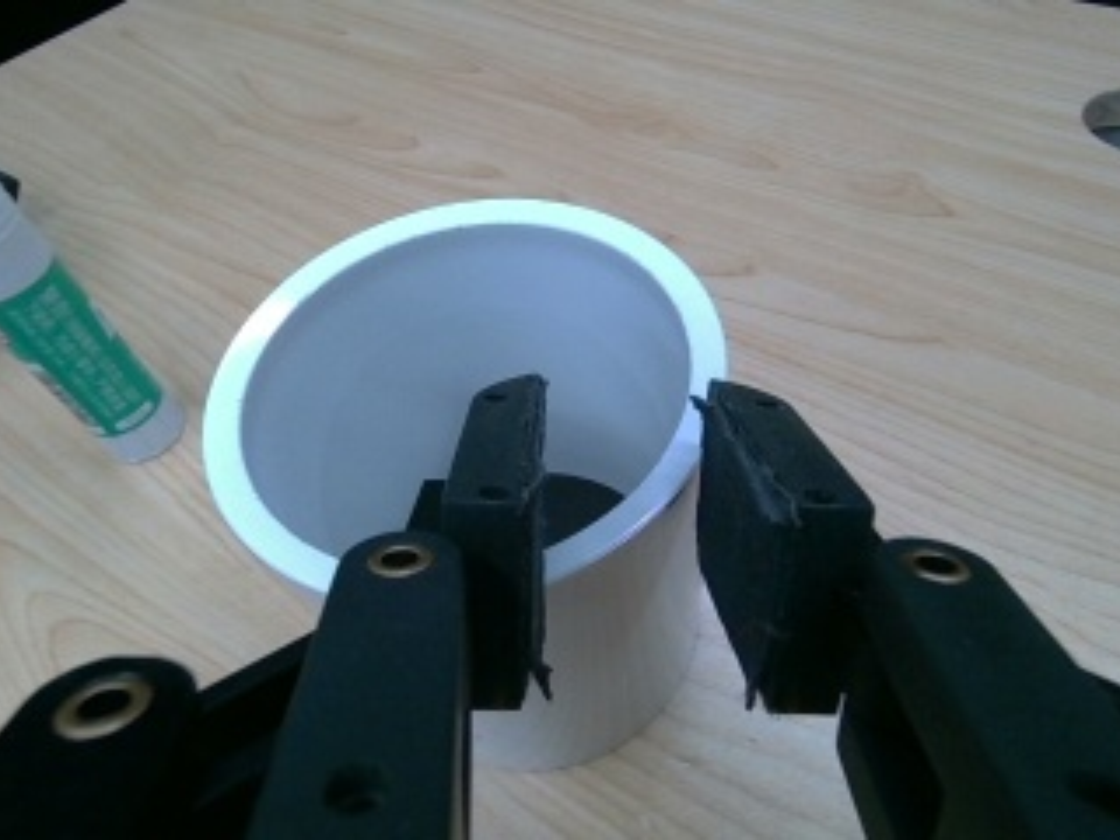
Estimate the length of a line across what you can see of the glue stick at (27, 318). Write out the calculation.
True span ≈ 2.3 cm
Opposite edges: (4, 342), (68, 277)
Span in pixels = √((68 - 4)² + (342 - 277)²) = 91 px
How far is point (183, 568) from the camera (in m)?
0.22
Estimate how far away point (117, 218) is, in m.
0.33
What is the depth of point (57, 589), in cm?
21.9
